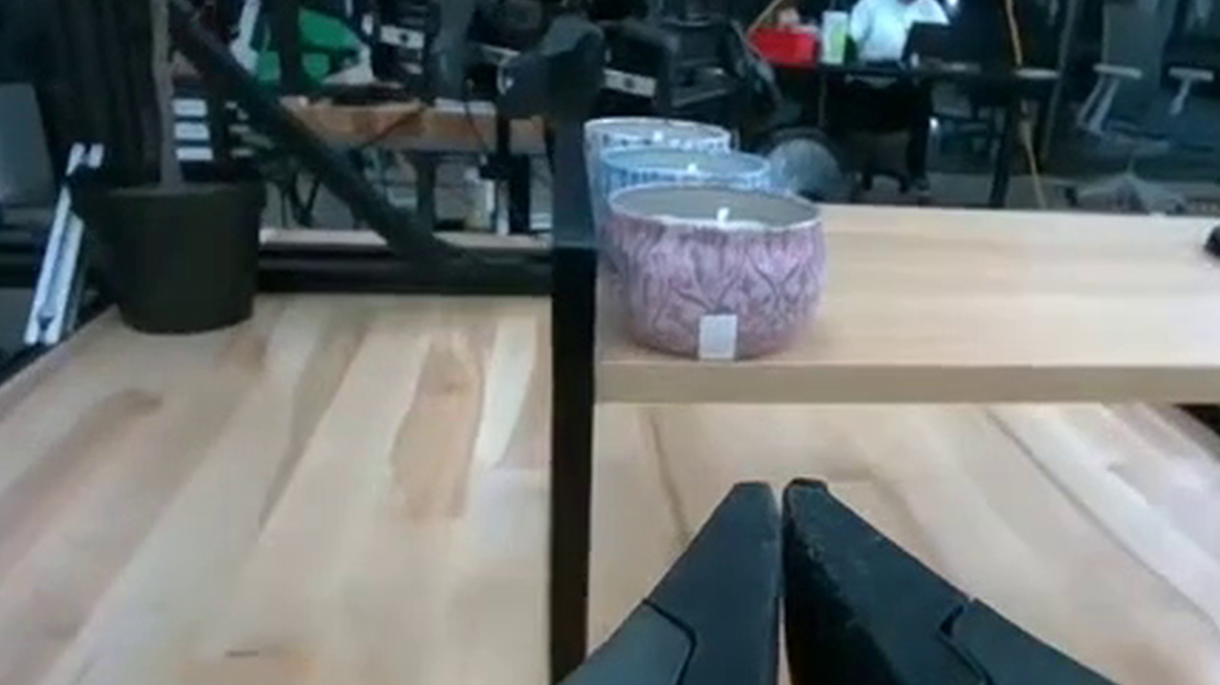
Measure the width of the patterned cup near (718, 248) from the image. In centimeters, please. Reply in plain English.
roughly 5.3 cm

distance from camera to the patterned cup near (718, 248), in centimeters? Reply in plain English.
It's about 22.7 cm away.

